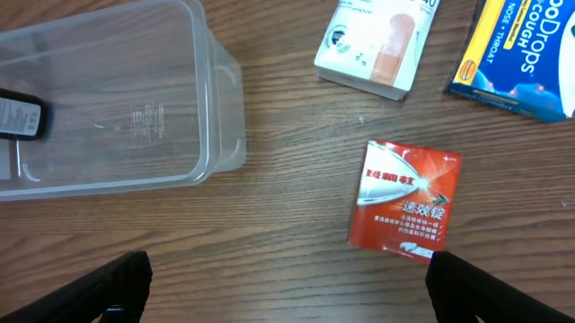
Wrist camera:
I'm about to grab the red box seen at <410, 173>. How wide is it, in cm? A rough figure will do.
7 centimeters

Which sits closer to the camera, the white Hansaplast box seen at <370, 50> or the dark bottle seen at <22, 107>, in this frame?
the white Hansaplast box

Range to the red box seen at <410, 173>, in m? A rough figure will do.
0.22 meters

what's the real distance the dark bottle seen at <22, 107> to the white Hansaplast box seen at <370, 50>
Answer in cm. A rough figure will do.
36 centimeters

